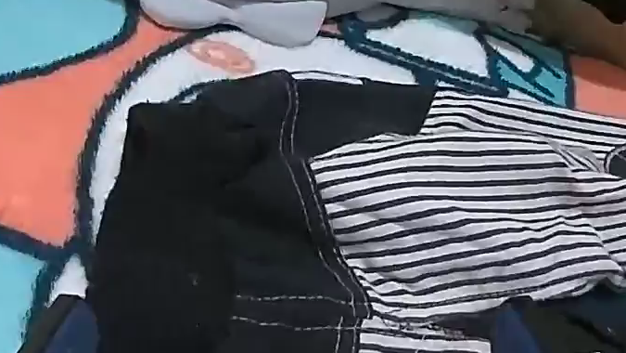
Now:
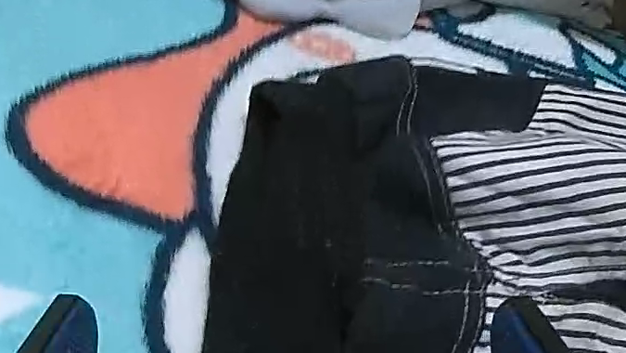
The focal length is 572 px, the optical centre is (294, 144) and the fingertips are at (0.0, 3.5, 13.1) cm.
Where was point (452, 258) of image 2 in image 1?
[327, 291]
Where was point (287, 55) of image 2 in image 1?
[184, 65]
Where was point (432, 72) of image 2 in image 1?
[316, 86]
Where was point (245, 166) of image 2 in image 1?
[119, 192]
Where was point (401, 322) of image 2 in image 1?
out of view
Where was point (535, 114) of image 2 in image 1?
[421, 130]
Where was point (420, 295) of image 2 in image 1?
[289, 332]
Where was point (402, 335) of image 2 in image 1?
out of view
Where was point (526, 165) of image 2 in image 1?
[409, 190]
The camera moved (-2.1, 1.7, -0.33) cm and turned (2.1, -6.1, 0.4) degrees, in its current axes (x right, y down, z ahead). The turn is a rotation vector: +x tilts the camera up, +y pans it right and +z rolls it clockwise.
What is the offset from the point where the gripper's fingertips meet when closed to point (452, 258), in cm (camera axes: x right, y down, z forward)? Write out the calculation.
Same point in image 1: (327, 291)
Lens distortion: too large to triangulate
Depth by eye ≈ 18.2 cm
Right of the camera ≈ 5.2 cm
Down from the camera ≈ 3.8 cm
Offset = (right, down, depth) - fingertips = (5.2, 3.8, 18.2) - (0.0, 3.5, 13.1) = (5.2, 0.3, 5.1) cm
Between the fingers? no
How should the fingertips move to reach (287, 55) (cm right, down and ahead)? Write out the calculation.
Same point in image 1: (184, 65)
Lens distortion: small
With the camera's turn undone = (184, 65) rotated by (-2.1, 6.1, -0.4) degrees = (246, 88)
Parallax in x = 246 - 287 = -41 px
Pixels from centre = 246 - 294 = -48 px
Depth = (focal length * move right - pixels from centre * move ahead) / parallax = (572 * (-2.1) - (-48) * (-0.33)) / (-41) = (-1201.2 - 15.84) / (-41) = -1217.04 / (-41) = 29.7 cm
Right of the camera = (x - centre x) * depth / focal length = (287 - 294) * 29.7 / 572 = -0.4 cm
Down from the camera = (y - centre y) * depth / focal length = (55 - 144) * 29.7 / 572 = -4.6 cm
Offset = (right, down, depth) - fingertips = (-0.4, -4.6, 29.7) - (0.0, 3.5, 13.1) = (-0.4, -8.1, 16.6) cm
Between the fingers? no
